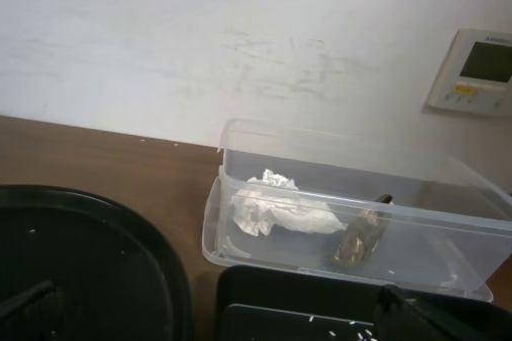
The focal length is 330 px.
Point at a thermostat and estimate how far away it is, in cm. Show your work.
Location: (488, 74)
Endpoints: (484, 114), (494, 32)
Span in the image = sqrt((494 - 484)^2 + (114 - 32)^2) = 83 px
Real span: about 12.9 cm
Depth = focal length * real span / span in the image = 330 * 12.9 / 83 = 51.3 cm
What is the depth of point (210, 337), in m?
0.274
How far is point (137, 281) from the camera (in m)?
0.314
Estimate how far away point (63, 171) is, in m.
0.484
